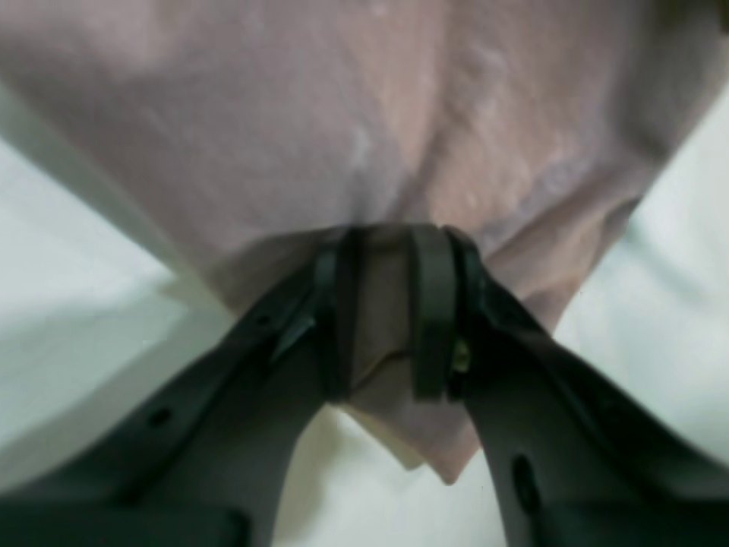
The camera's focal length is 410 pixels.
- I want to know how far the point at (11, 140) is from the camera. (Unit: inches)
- The camera sees the point at (11, 140) at a depth of 3.7 inches.
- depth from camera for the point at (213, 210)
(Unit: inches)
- Looking through the camera, the point at (213, 210) is about 4.1 inches away.
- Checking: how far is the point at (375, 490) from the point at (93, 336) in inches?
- Straight-line distance, the point at (375, 490) to the point at (93, 336): 3.5 inches.
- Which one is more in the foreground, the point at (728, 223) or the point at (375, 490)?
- Of the point at (728, 223) and the point at (375, 490), the lower depth value goes to the point at (375, 490).
